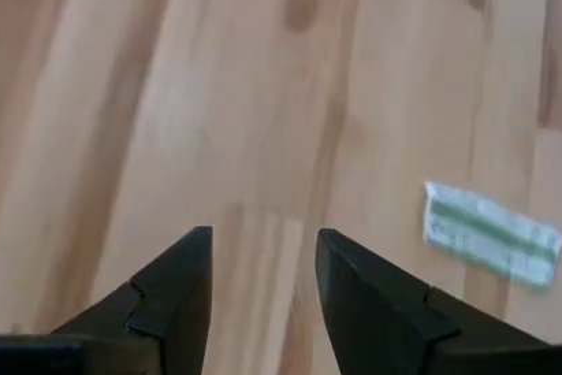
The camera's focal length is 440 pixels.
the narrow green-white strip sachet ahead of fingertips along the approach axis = 12 cm
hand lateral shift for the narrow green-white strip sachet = 13 cm to the right
